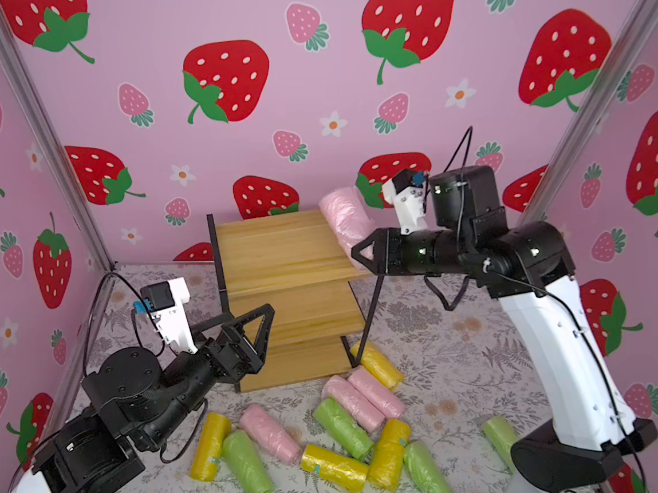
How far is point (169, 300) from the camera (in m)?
0.48
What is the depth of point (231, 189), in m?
1.09
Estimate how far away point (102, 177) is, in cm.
105.0
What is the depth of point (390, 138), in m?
0.98
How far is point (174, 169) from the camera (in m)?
1.04
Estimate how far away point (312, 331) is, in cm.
87.9
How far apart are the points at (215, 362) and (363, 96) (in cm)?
71.8
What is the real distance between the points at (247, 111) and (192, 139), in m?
0.14
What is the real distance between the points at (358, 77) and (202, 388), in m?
0.74
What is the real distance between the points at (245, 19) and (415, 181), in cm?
50.9
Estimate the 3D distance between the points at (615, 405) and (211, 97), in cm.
88.7
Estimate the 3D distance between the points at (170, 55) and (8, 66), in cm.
31.1
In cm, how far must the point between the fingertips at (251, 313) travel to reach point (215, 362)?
10.6
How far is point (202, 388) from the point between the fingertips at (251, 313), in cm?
12.8
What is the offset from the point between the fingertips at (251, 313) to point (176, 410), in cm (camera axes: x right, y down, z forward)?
-7.4, 10.5, -10.3
